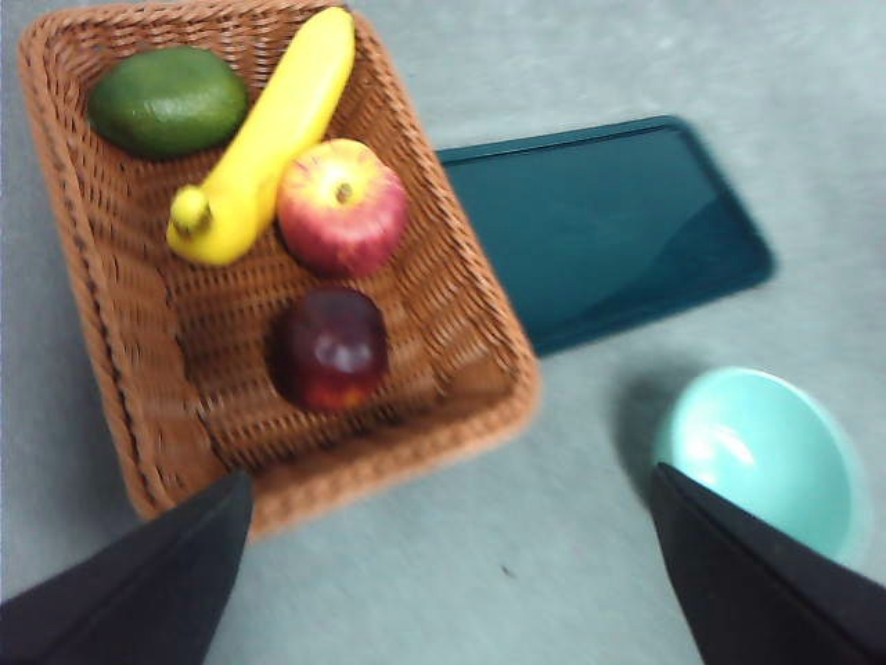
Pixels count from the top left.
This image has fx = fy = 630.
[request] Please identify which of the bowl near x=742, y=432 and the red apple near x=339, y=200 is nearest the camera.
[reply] The red apple.
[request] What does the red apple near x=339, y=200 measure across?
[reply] About 0.069 m, judging by the image.
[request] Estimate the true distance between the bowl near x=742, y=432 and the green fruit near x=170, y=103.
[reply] 0.399 m or so.
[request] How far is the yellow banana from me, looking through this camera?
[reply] It's roughly 0.300 m from the lens.
